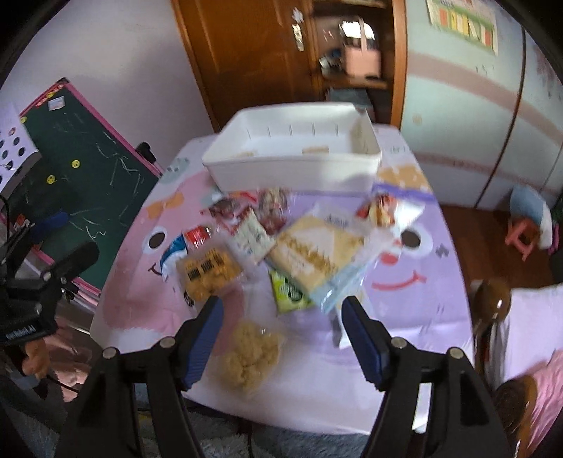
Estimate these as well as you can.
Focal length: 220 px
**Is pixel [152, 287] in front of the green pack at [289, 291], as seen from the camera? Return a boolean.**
False

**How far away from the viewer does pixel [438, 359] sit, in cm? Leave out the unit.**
6.1

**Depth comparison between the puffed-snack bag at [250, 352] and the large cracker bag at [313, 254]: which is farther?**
large cracker bag

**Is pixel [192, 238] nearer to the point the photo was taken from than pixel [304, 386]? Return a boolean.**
False

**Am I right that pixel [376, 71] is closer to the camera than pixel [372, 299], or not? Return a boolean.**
False

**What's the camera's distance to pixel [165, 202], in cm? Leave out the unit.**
45.1

